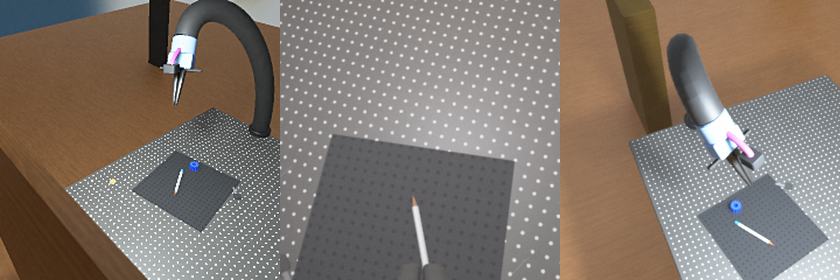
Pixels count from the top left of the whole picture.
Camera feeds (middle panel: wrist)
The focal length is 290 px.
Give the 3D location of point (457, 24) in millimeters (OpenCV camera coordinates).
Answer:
(61, -186, 491)

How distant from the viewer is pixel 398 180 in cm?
42.0

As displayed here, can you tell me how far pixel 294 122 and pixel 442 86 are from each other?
0.241 m

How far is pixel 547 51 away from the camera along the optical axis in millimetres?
454

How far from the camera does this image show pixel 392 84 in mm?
471

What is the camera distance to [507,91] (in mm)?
442

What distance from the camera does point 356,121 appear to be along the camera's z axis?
1.504 ft

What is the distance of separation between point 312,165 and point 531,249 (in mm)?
331

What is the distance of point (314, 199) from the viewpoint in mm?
427

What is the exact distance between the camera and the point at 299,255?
403 mm

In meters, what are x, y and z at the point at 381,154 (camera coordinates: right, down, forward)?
(-0.058, 0.021, 0.436)

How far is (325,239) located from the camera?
406 millimetres
